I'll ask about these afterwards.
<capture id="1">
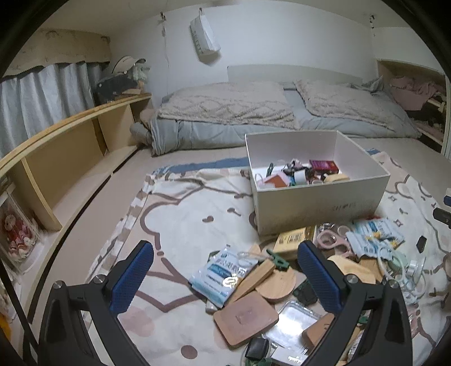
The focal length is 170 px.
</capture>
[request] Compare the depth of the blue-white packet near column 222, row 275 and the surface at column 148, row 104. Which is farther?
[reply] surface at column 148, row 104
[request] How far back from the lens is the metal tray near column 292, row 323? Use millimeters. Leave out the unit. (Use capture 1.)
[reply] 176
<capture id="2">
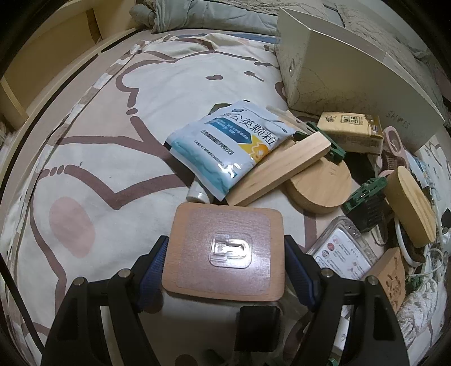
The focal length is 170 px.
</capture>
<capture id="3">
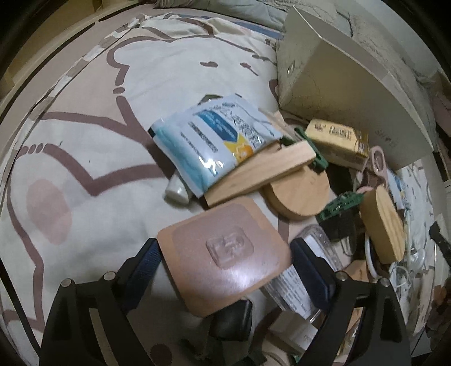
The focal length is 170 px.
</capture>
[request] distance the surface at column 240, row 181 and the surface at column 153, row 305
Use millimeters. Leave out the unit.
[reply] 112
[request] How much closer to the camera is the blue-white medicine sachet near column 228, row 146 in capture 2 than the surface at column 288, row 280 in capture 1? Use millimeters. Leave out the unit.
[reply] 104
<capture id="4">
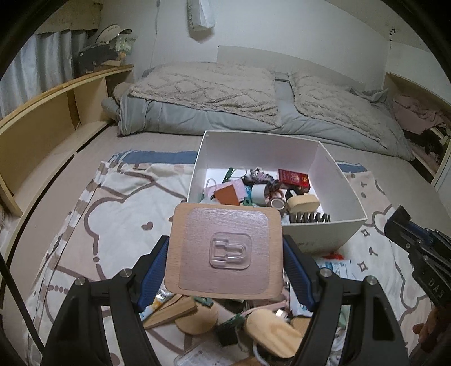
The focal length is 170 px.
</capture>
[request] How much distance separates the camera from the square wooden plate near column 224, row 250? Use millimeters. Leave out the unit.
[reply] 100
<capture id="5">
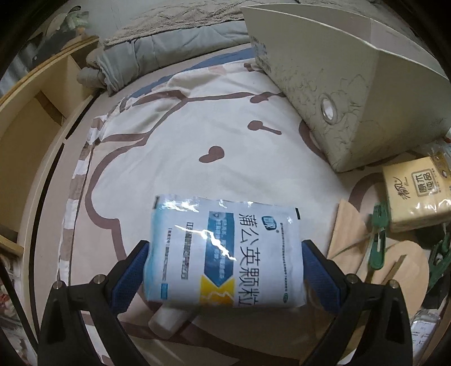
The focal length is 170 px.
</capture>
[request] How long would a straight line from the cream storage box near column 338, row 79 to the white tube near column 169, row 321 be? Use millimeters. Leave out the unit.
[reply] 198
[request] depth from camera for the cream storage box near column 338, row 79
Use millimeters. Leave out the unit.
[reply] 73
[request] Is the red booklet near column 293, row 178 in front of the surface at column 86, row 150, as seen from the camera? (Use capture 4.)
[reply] Yes
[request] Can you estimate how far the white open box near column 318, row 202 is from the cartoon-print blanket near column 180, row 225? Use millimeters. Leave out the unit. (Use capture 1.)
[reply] 285
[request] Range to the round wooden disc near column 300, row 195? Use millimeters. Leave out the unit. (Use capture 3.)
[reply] 137
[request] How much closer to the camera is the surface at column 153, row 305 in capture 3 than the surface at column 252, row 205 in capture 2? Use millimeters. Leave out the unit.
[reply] 38
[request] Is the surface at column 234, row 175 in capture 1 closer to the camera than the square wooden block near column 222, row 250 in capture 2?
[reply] No
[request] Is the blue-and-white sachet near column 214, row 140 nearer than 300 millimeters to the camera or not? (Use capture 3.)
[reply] Yes
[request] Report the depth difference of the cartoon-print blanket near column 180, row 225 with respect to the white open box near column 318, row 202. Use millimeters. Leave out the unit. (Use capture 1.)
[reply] 92
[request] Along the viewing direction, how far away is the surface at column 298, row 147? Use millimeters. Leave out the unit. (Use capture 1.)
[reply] 483
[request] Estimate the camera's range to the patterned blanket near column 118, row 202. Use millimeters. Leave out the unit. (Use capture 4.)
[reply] 362
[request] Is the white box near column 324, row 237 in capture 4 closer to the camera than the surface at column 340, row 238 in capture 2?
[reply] No
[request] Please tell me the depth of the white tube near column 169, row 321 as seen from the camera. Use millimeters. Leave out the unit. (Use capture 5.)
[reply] 93
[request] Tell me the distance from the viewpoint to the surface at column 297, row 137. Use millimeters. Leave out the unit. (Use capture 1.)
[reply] 465
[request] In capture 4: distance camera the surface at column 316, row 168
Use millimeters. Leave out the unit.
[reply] 426
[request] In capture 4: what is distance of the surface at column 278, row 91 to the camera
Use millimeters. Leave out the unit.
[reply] 824
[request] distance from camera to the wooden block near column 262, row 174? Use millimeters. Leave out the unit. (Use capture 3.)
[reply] 126
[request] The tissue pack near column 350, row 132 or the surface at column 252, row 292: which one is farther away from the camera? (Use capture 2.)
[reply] tissue pack near column 350, row 132
